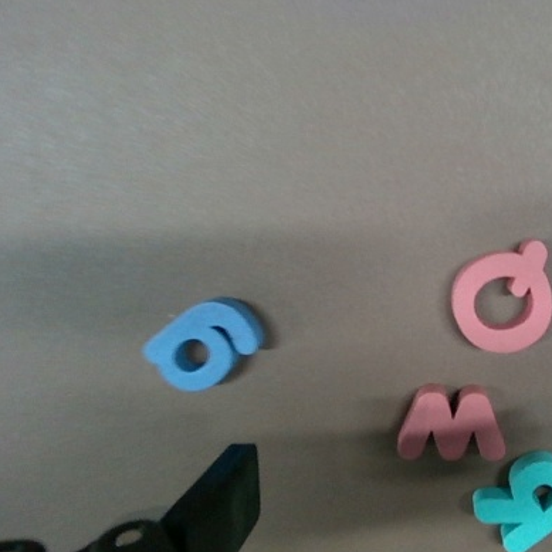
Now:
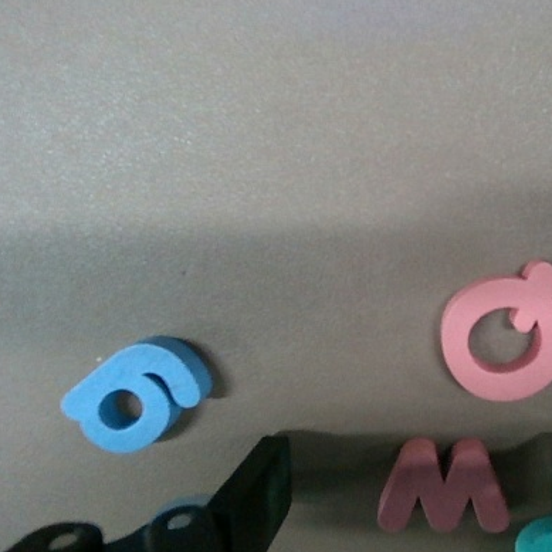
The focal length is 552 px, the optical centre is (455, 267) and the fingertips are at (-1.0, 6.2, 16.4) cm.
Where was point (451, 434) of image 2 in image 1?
[459, 381]
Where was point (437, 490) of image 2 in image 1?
[447, 427]
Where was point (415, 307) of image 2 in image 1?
[430, 275]
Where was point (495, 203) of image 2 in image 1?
[498, 193]
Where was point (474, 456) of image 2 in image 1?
[477, 399]
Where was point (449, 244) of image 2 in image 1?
[459, 225]
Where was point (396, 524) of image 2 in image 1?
[413, 453]
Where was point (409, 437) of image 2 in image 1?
[424, 381]
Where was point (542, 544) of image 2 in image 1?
[531, 471]
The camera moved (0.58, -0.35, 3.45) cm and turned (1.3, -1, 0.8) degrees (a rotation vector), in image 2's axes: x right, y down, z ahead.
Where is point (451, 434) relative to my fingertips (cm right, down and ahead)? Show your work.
Same point in image 1: (459, 381)
Lens distortion: small
Without the rotation = (459, 381) rotated by (-1.3, 1, -0.8) degrees = (470, 394)
Disparity in y = 394 − 434 = -40 px
Pixels from centre = 394 − 267 = 127 px
Depth = (focal length × move down − pixels from centre × move ahead) / disparity = (552 × (-0.35) − 127 × 3.45) / (-40) = (-193.2 − 438.15) / (-40) = -631.35 / (-40) = 15.8 cm
Right of the camera = (x − centre x) × depth / focal length = (451 − 455) × 15.8 / 552 = -0.1 cm
Down from the camera = (y − centre y) × depth / focal length = (434 − 267) × 15.8 / 552 = 4.8 cm
From the fingertips = (right, down, depth) − fingertips = (-0.1, 4.8, 15.8) − (-1.0, 6.2, 16.4) = (0.9, -1.4, -0.6) cm
Would the fingertips close on that exact spot? maybe
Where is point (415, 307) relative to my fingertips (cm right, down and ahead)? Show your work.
Same point in image 1: (430, 275)
Lens distortion: small
Without the rotation = (430, 275) rotated by (-1.3, 1, -0.8) degrees = (440, 288)
Disparity in x = 440 − 415 = 25 px
Pixels from centre = 440 − 455 = -15 px
Depth = (focal length × move right − pixels from centre × move ahead) / disparity = (552 × 0.58 − (-15) × 3.45) / 25 = (320.16 − (-51.75)) / 25 = 371.91 / 25 = 14.9 cm
Right of the camera = (x − centre x) × depth / focal length = (415 − 455) × 14.9 / 552 = -1.1 cm
Down from the camera = (y − centre y) × depth / focal length = (307 − 267) × 14.9 / 552 = 1.1 cm
From the fingertips = (right, down, depth) − fingertips = (-1.1, 1.1, 14.9) − (-1.0, 6.2, 16.4) = (-0.1, -5.1, -1.5) cm
Would the fingertips close on that exact spot? no
